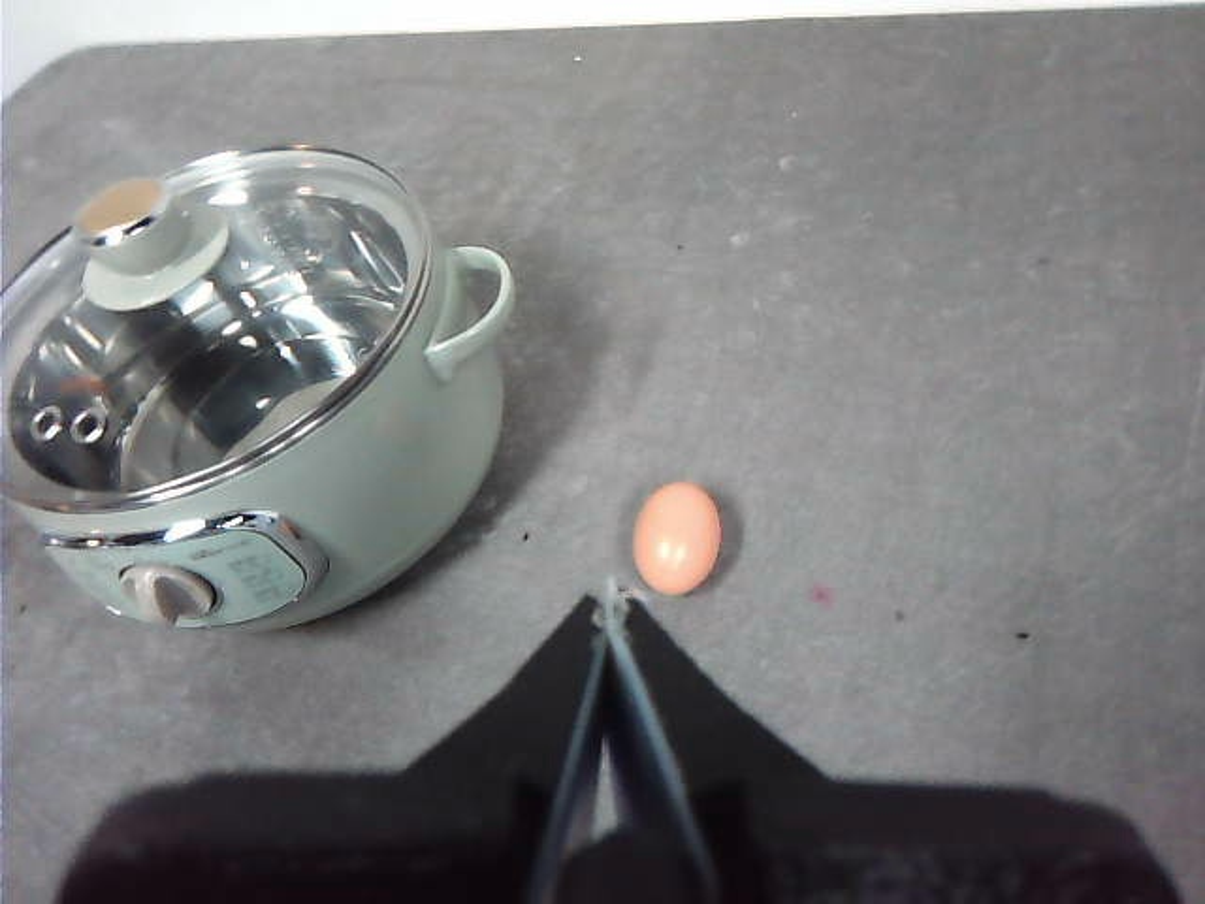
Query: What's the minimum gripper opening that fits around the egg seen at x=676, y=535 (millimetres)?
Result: Approximately 43 mm
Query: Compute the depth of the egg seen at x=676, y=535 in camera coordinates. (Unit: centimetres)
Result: Approximately 40.6 cm
